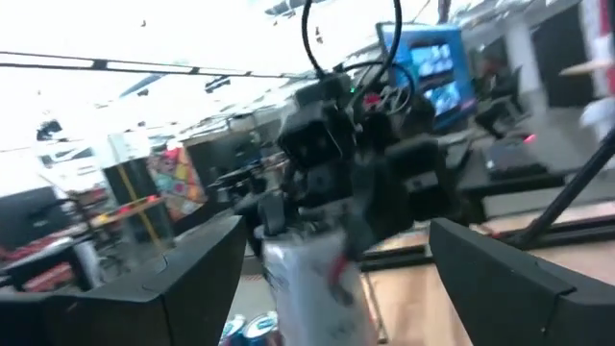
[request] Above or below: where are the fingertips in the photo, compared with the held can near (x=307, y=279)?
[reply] above
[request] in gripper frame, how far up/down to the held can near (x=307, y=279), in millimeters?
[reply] 58 millimeters down
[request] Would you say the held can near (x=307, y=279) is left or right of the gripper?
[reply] left
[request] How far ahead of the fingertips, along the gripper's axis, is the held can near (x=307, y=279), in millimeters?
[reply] roughly 47 millimeters
